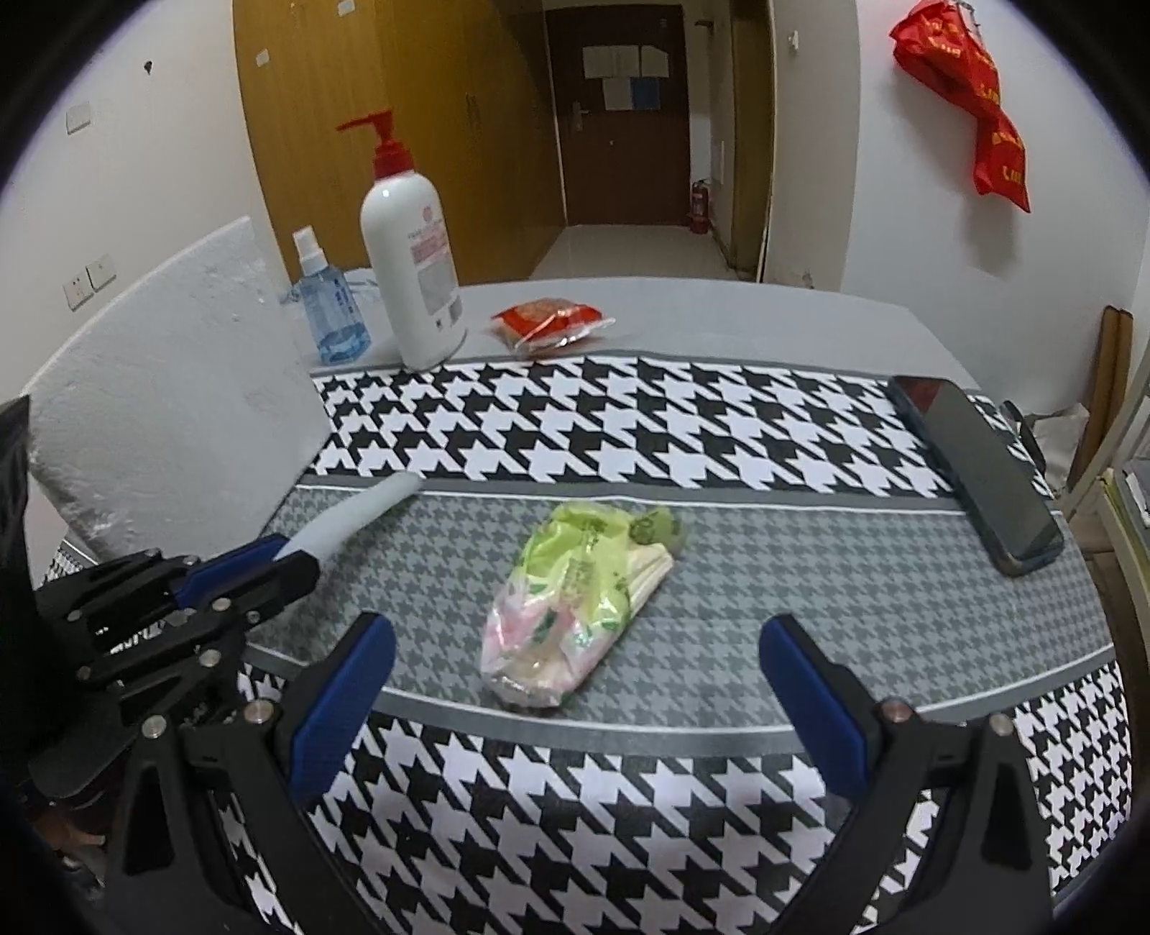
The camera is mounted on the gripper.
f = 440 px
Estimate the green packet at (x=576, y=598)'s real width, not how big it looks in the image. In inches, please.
1.7in
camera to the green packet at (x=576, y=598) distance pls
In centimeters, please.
14.0cm
